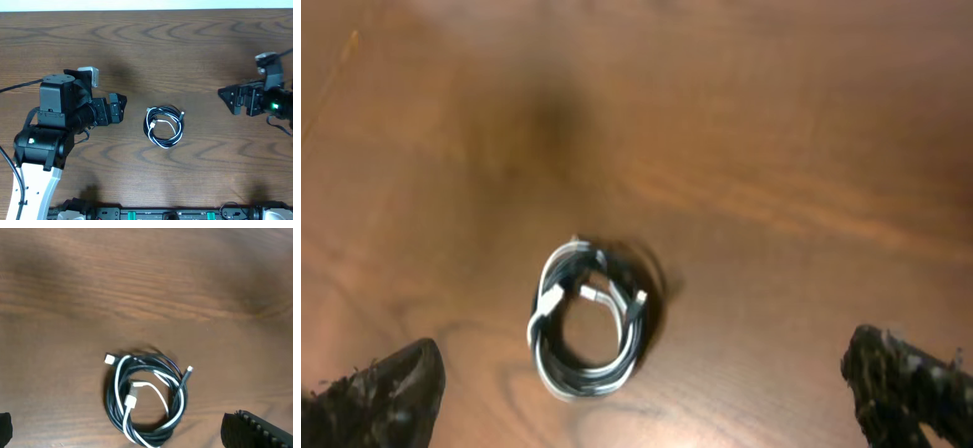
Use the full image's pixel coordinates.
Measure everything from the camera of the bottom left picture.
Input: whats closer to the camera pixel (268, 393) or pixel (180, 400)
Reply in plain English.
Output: Pixel (180, 400) is nearer.
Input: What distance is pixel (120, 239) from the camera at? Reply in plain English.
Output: 425 millimeters, roughly.
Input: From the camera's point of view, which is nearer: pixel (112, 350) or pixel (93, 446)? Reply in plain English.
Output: Going with pixel (93, 446).
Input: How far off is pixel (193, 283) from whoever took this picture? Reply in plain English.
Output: 484 millimeters from the camera.
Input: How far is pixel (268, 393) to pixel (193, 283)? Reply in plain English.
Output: Looks like 272 millimeters.
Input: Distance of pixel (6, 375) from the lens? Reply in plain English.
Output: Roughly 285 millimeters.
